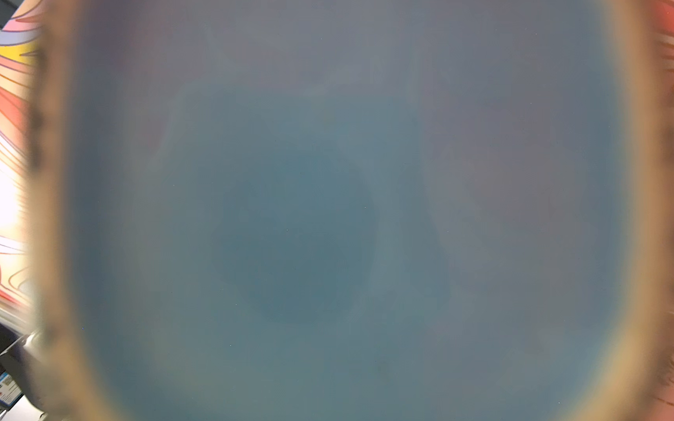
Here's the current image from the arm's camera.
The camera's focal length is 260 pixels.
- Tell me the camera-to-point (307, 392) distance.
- 0.089 m
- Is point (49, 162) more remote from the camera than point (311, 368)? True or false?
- False
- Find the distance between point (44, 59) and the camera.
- 0.058 m
